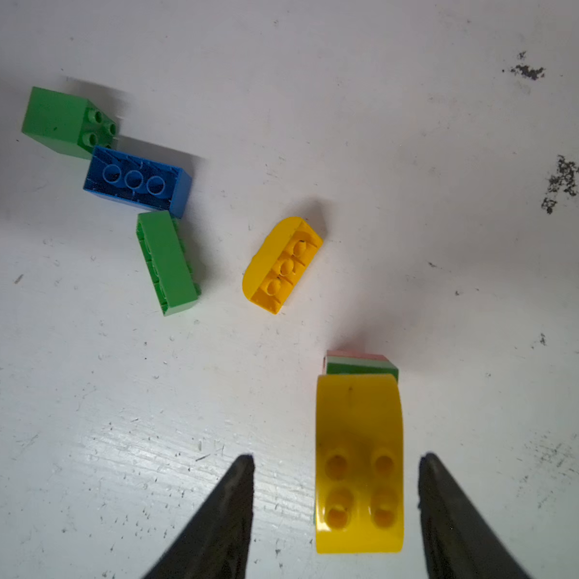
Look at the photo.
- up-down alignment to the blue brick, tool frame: up: 1.8 in
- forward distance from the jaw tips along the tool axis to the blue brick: 7.2 in
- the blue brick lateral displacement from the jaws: left: 6.0 in
